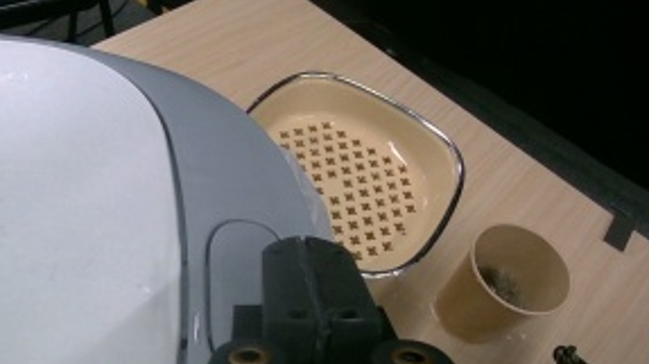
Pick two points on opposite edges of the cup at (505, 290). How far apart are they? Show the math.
True span ≈ 9.3 cm
Edges: (473, 341), (541, 236)
Apparent span = √((541 − 473)² + (341 − 236)²) = 125 px
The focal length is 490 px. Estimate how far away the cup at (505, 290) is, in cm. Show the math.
Depth = focal length × true span ÷ apparent span = 490 × 9.3 ÷ 125 = 36.5 cm
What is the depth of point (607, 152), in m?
1.246
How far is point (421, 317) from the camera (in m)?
0.404
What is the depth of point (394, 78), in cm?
55.4
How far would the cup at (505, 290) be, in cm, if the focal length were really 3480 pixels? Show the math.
Depth = focal length × true span ÷ apparent span = 3480 × 9.3 ÷ 125 = 258.9 cm
